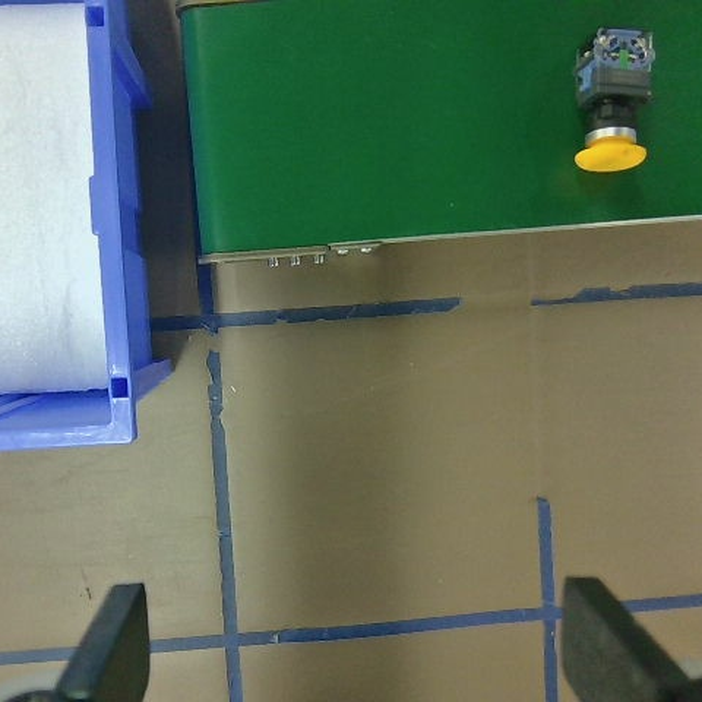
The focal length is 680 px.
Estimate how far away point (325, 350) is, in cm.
49.4
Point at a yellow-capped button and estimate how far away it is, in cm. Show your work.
Position in the image: (609, 154)
Endpoints: (576, 154), (645, 154)
Apparent span = 645 - 576 = 69 px
Physical span ≈ 4.0 cm
Distance from the camera = focal length × physical span / apparent span = 680 × 4.0 / 69 = 39.4 cm
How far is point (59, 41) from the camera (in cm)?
44.3
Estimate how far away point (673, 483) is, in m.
0.511
